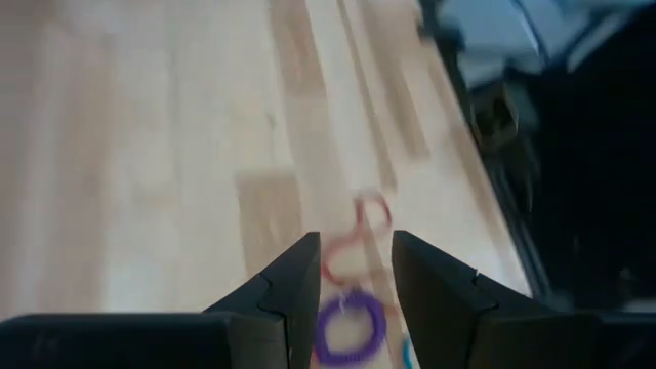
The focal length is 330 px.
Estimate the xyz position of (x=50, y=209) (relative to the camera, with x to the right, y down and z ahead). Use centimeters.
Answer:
(-18.6, 1.5, 21.8)

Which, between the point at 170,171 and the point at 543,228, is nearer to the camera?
the point at 170,171

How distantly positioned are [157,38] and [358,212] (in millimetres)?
232

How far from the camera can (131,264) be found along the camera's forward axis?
0.22 meters

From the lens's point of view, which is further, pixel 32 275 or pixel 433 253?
pixel 32 275

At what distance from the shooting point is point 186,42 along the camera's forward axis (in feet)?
0.97

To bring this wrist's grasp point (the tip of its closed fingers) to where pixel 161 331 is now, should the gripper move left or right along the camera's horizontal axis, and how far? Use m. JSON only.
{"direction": "left", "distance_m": 0.028}

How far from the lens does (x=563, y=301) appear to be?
28.9 cm

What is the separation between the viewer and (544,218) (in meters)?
0.32

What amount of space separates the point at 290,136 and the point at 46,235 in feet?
0.60

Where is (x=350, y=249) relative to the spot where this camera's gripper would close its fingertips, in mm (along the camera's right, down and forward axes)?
(5, 29, 151)

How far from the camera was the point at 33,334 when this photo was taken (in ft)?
0.11

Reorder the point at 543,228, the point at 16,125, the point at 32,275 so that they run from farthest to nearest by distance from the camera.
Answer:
1. the point at 543,228
2. the point at 16,125
3. the point at 32,275

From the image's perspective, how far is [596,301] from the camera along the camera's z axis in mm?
297

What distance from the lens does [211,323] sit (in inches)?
1.36

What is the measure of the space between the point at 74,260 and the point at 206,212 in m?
0.09

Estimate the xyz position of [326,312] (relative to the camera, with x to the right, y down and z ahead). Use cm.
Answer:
(-0.3, 8.9, 23.7)

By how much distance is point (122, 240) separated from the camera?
0.22 meters

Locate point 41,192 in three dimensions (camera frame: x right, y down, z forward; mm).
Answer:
(-194, 3, 221)

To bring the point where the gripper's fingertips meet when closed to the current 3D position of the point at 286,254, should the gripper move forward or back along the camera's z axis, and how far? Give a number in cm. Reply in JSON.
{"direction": "back", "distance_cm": 2.4}

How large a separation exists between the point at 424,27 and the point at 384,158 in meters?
0.18

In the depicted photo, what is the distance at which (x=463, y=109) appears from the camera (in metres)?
0.35

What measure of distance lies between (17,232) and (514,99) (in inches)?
15.31

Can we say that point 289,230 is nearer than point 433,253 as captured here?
No

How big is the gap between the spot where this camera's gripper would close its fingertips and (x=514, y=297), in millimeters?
53

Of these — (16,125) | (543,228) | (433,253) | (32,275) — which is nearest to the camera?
(433,253)

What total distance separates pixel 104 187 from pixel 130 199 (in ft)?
0.07
